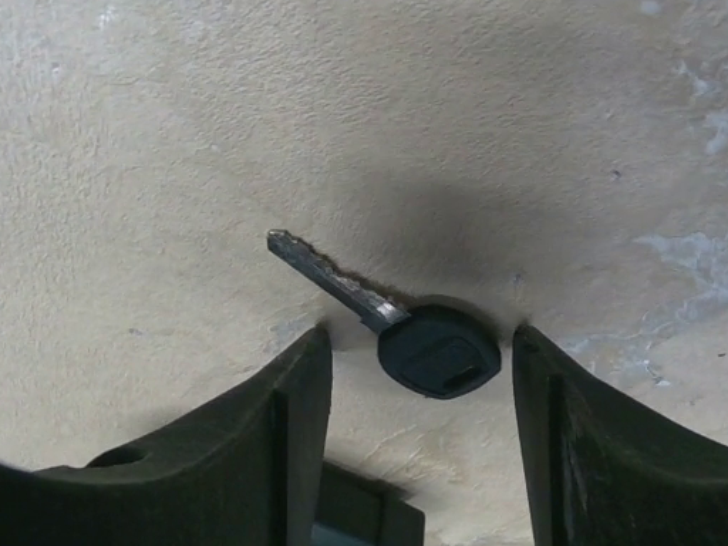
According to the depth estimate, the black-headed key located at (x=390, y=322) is 0.145 m from the camera.
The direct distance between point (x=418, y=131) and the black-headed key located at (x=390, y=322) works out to 0.051 m.
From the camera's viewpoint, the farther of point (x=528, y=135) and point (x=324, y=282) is point (x=324, y=282).
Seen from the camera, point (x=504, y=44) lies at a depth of 0.098 m.
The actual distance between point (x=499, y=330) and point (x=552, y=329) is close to 0.013 m.
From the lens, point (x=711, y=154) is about 0.108 m away.
